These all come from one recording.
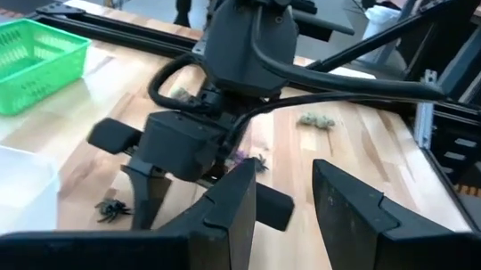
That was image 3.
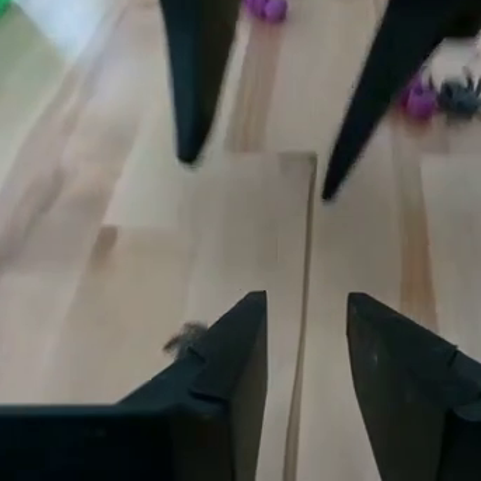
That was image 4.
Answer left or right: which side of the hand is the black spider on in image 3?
Left.

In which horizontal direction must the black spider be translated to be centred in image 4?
Left.

